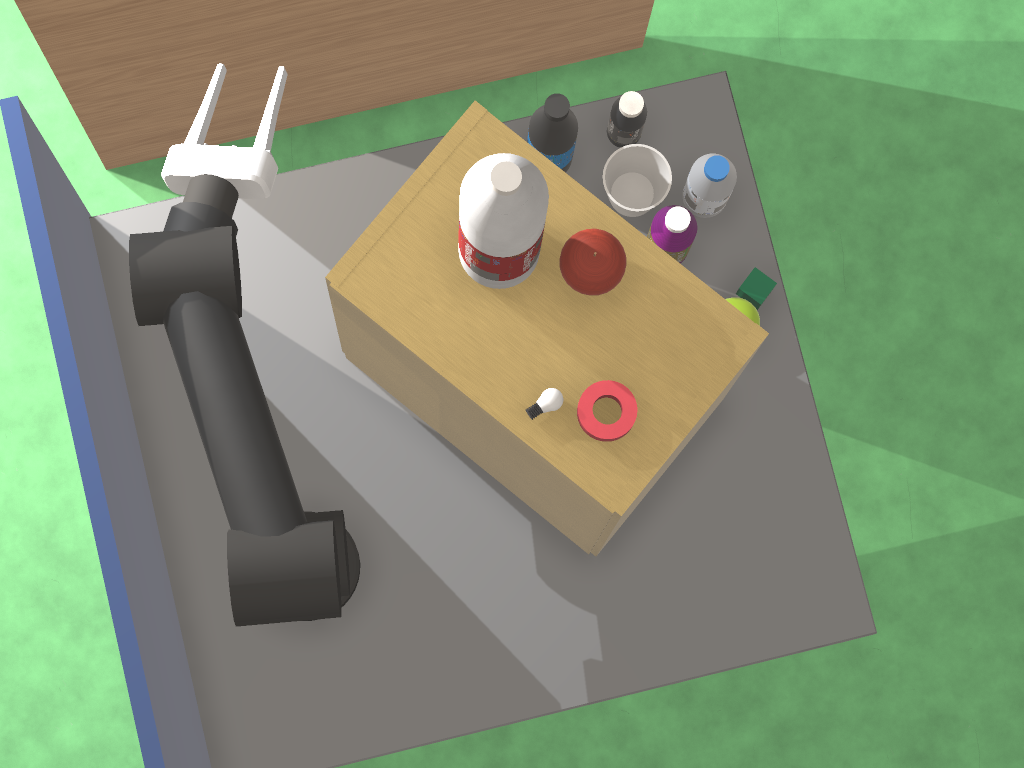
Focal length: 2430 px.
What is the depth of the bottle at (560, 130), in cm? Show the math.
Actual span ≈ 6.3 cm
Edges: (536, 111), (575, 142)
Span in the image = √((575 - 536)² + (142 - 111)²) = 50 px
Distance = focal length · actual span / span in the image = 2430 · 6.3 / 50 = 306.2 cm
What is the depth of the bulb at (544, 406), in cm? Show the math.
Actual span ≈ 4.2 cm
Edges: (532, 419), (559, 391)
Span in the image = √((559 - 532)² + (419 - 391)²) = 39 px
Distance = focal length · actual span / span in the image = 2430 · 4.2 / 39 = 261.7 cm
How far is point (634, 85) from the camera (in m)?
3.836
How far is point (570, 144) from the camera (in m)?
2.959
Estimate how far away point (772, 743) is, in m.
3.670
